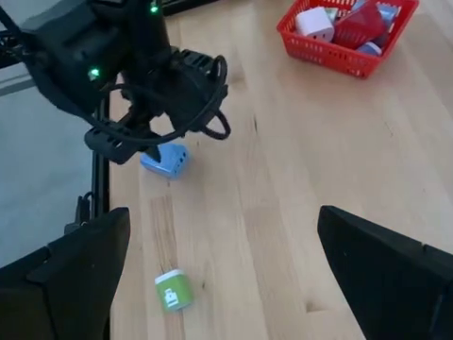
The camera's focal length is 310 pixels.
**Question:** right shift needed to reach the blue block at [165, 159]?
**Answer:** no

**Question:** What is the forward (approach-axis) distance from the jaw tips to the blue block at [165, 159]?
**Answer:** 313 millimetres

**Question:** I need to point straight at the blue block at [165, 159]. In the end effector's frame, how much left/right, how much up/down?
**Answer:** 58 millimetres left; 85 millimetres down

